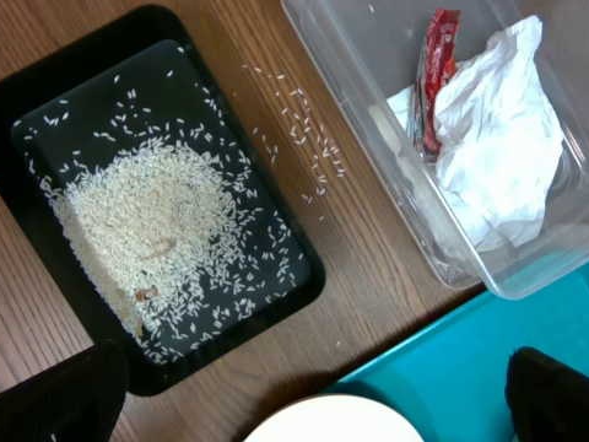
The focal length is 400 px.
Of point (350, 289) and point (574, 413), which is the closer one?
point (574, 413)

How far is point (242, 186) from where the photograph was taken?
357mm

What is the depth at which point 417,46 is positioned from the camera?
1.161ft

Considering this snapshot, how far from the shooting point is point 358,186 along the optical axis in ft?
1.19

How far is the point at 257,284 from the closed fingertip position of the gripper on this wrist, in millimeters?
267

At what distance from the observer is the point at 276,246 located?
358 mm

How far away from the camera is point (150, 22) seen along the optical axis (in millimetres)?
331

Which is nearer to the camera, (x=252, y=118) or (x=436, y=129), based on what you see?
(x=436, y=129)

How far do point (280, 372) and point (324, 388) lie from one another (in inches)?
1.69

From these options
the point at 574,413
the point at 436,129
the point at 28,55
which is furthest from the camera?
the point at 28,55

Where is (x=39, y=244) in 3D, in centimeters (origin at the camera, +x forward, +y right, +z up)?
(33.2, -20.5, -1.9)

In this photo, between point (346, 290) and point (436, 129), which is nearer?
point (436, 129)

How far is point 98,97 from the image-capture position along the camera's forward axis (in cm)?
35.4

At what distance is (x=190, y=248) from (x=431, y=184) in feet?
0.69

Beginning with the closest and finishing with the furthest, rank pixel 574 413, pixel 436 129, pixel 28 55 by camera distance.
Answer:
pixel 574 413 < pixel 436 129 < pixel 28 55

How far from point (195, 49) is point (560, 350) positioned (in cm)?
43.5

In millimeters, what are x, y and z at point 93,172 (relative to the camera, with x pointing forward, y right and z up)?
(354, -172, 42)

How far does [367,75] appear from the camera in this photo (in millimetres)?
291

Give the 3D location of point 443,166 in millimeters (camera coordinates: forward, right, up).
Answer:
(318, 122, 44)

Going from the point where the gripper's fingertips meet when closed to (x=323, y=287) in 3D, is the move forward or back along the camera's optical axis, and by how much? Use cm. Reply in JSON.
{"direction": "forward", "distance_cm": 25.9}

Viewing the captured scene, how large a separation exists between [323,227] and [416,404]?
0.611 ft

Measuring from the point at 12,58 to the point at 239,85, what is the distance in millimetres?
191

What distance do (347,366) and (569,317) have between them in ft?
0.72

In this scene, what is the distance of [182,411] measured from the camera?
0.36 meters

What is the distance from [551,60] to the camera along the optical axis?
0.35 m

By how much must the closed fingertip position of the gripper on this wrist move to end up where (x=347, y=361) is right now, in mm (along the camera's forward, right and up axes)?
(267, 44, -95)

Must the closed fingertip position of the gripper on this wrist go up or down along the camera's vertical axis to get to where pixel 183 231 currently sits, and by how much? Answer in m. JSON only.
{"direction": "up", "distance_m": 0.025}
